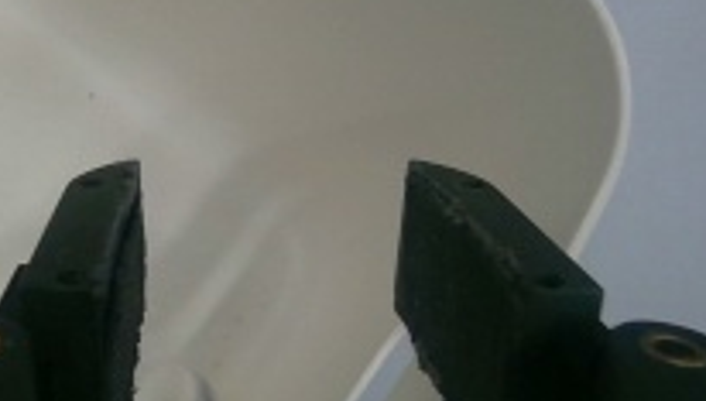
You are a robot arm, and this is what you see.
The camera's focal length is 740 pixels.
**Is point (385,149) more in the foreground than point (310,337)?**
yes

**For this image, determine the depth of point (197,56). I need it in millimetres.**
227 mm

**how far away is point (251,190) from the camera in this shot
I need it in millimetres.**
252 mm

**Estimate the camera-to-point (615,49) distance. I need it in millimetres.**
127 mm

